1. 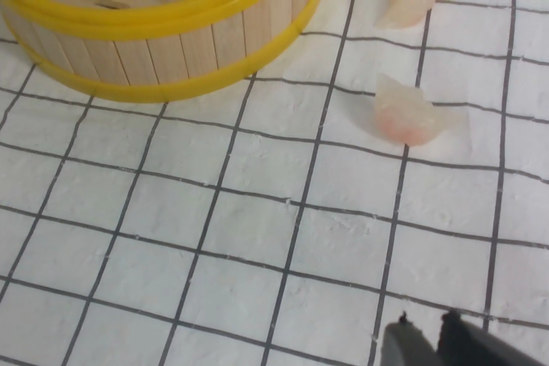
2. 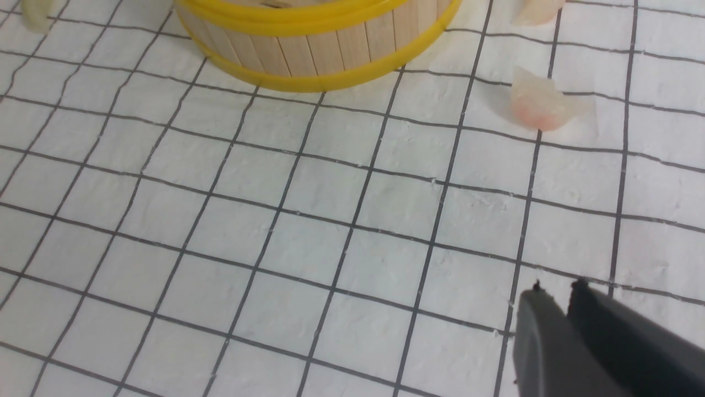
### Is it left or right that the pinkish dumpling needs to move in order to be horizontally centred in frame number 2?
Left

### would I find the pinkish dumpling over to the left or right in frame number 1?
Right

